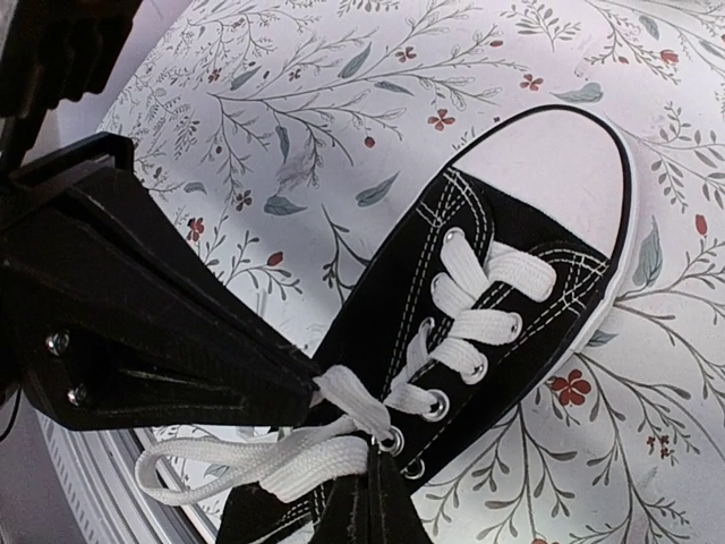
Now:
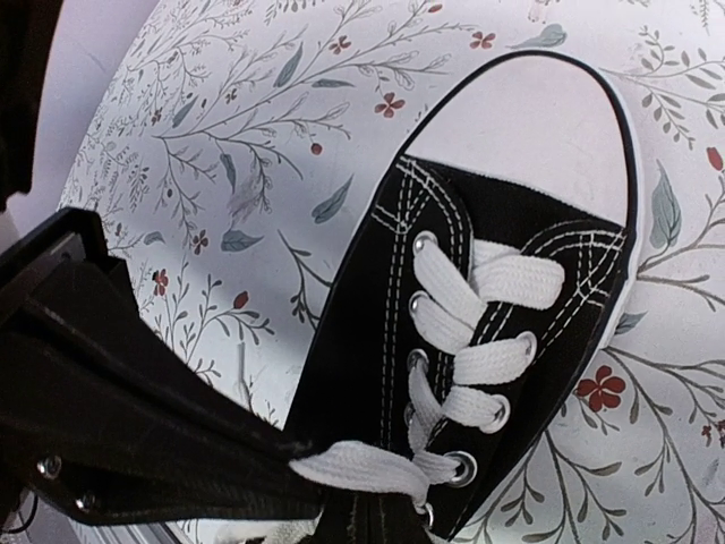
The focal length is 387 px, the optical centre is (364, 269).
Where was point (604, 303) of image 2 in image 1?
[580, 312]
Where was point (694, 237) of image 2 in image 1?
[669, 283]
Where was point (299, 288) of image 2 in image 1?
[333, 258]
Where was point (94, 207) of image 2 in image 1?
[133, 143]
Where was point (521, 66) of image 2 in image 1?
[557, 117]
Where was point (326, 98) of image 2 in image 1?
[386, 99]
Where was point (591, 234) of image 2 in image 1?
[583, 256]
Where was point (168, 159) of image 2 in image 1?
[221, 118]
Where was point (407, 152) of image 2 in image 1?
[454, 165]
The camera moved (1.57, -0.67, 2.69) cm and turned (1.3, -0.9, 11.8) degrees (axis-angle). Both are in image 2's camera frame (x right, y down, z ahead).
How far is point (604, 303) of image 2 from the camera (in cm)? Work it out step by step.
Same point in image 1: (580, 312)
Lens distortion: too large to triangulate
Depth by eye: about 8.2 cm
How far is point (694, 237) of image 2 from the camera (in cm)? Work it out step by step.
Same point in image 1: (669, 283)
Lens distortion: too large to triangulate
Depth by eye: about 9.7 cm
